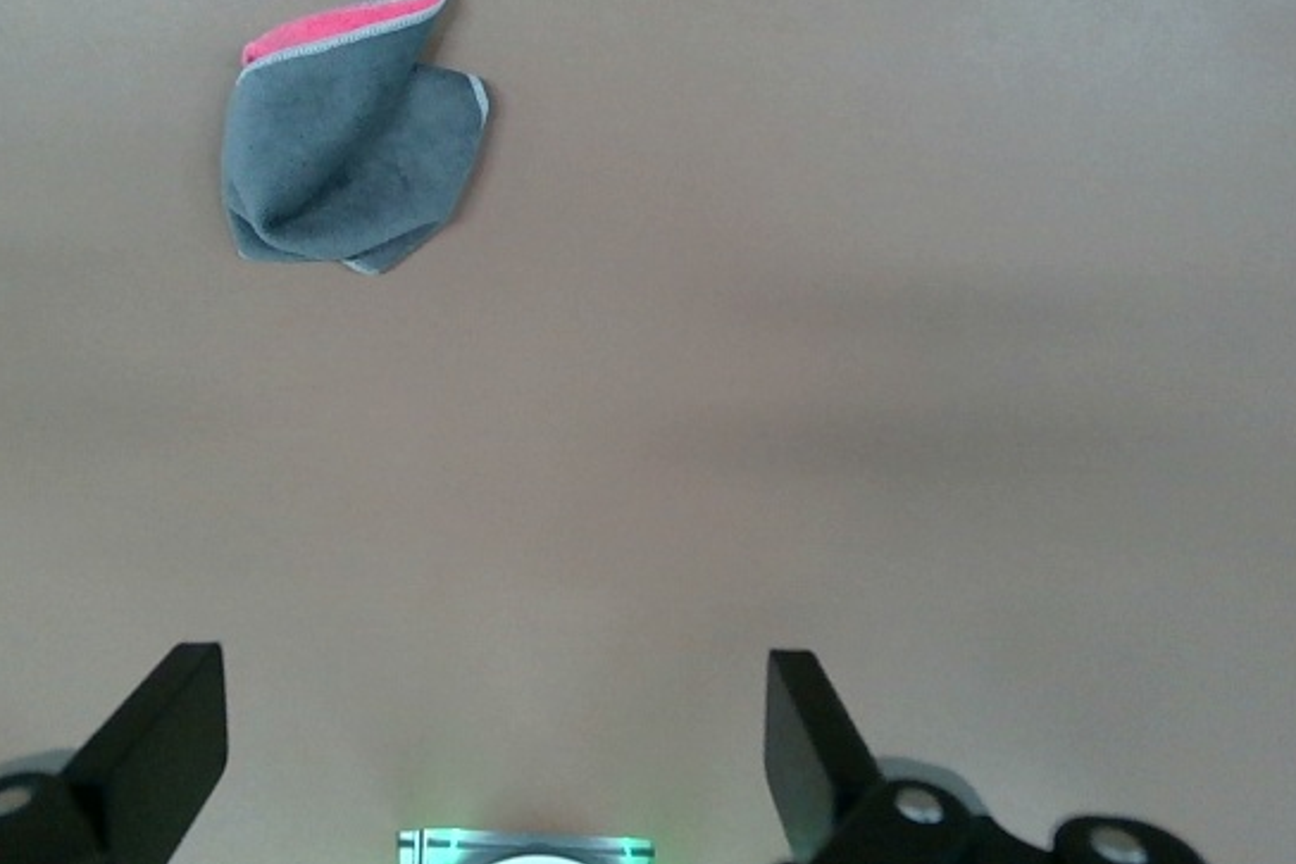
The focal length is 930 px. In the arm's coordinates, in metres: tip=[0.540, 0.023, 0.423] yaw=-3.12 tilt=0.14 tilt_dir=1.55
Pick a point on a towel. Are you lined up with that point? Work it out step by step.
Towel: at (351, 148)
Going straight down, the gripper lands at: (545, 255)
Gap right in the picture ≈ -0.110 m
Gap up in the picture ≈ 0.068 m
Picture right, in the arm's axes = (cos(yaw), sin(yaw)) = (cos(-3.12), sin(-3.12)) = (-1.000, -0.022)
Picture up, in the arm's axes = (-sin(yaw), cos(yaw)) = (0.022, -1.000)
Move = gap right × picture right + gap up × picture up = -0.110 × (-1.000, -0.022) + 0.068 × (0.022, -1.000) = (0.111, -0.066) m
New position = tip + move = (0.540, 0.023) + (0.111, -0.066) = (0.651, -0.043) m
Length of the move = √(0.111² + (-0.066)²) = 0.129 m
Lined up (within 0.02 m)? 0.129 ≥ 0.02, so no
